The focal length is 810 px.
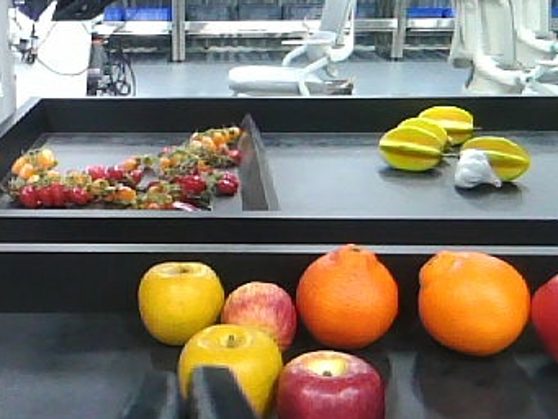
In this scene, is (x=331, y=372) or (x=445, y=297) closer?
(x=331, y=372)

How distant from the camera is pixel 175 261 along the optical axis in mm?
814

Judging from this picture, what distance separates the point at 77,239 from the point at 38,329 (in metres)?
0.16

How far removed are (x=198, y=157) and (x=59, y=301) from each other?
0.54 meters

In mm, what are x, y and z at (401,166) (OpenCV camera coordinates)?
(198, -70, 1367)

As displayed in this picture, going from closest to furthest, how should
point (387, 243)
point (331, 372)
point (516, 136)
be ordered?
point (331, 372) → point (387, 243) → point (516, 136)

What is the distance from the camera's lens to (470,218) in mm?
937

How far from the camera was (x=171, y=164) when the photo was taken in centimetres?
128.9

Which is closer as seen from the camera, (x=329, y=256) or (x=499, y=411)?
(x=499, y=411)

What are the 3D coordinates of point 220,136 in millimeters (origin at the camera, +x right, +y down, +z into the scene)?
(-108, -130, 1454)

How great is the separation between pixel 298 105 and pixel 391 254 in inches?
32.34

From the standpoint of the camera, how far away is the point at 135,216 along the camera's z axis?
35.80 inches

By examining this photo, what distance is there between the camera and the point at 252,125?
1.46 metres

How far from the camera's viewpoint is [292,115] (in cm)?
161.0

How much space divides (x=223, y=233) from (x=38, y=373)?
0.29 meters

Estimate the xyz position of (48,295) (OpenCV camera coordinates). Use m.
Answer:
(-0.239, 0.090, 0.815)

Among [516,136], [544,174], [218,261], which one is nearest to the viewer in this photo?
[218,261]

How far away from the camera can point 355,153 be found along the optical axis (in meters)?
1.49

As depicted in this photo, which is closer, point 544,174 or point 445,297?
point 445,297

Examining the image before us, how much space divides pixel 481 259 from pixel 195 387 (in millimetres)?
680

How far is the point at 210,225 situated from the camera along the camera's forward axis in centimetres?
91.4

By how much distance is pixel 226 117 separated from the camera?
62.62 inches

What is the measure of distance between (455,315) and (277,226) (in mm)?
249
